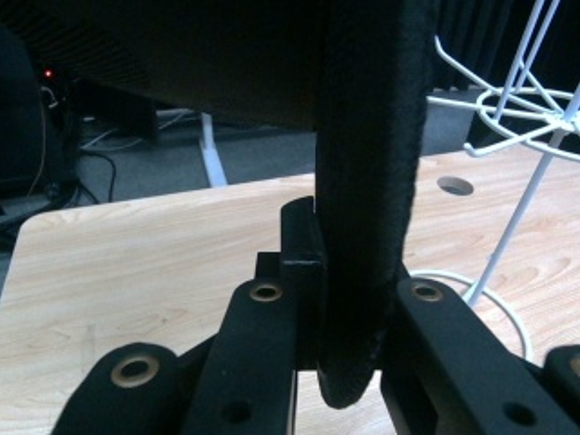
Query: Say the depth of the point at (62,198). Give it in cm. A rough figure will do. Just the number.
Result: 139
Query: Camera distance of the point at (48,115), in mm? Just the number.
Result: 1251
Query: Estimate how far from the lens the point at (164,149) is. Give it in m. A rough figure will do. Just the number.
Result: 1.75
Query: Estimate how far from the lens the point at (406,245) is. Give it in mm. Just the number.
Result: 446
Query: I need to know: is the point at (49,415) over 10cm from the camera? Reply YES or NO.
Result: YES
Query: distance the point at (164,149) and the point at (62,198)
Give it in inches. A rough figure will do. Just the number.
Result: 20
